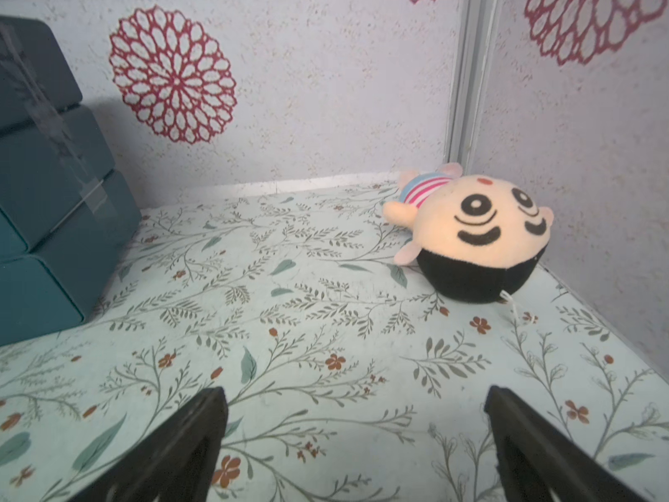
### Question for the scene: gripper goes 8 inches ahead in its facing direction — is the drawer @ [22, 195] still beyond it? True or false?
false

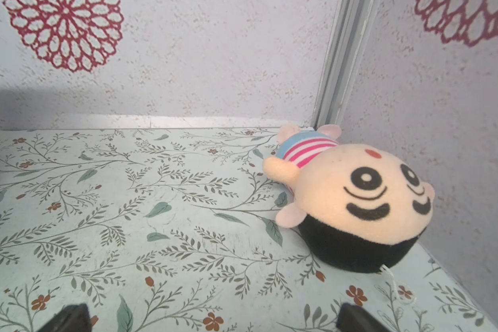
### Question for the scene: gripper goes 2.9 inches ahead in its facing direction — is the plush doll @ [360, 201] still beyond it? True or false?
true

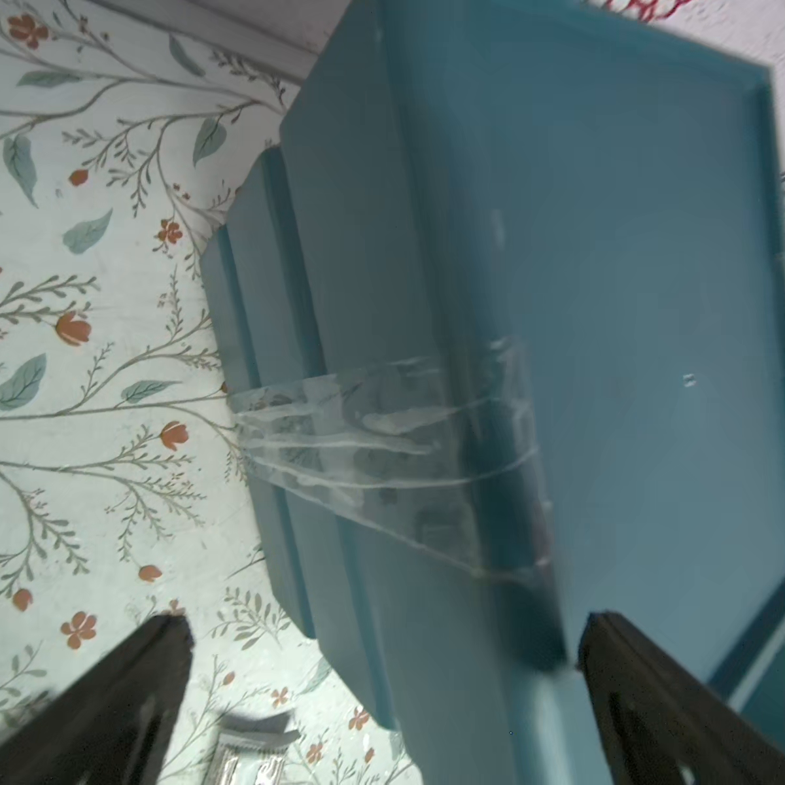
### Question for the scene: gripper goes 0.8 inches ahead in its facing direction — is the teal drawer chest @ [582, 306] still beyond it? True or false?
true

